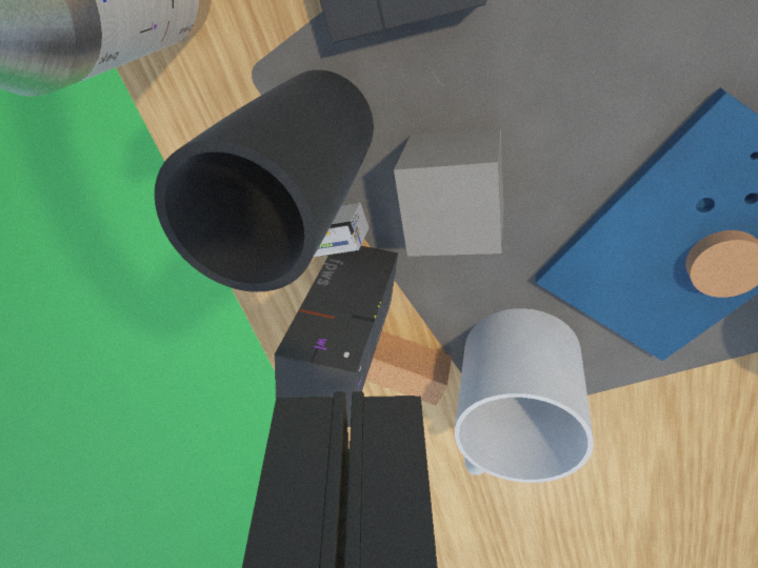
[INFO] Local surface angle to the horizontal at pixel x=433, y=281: 0 deg
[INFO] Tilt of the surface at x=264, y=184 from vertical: 2 deg
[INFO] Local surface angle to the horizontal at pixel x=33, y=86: 58 deg
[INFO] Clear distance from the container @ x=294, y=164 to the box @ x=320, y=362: 4.8cm
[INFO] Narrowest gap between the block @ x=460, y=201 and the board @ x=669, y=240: 4.7cm
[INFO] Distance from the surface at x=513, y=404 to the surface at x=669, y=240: 16.9cm
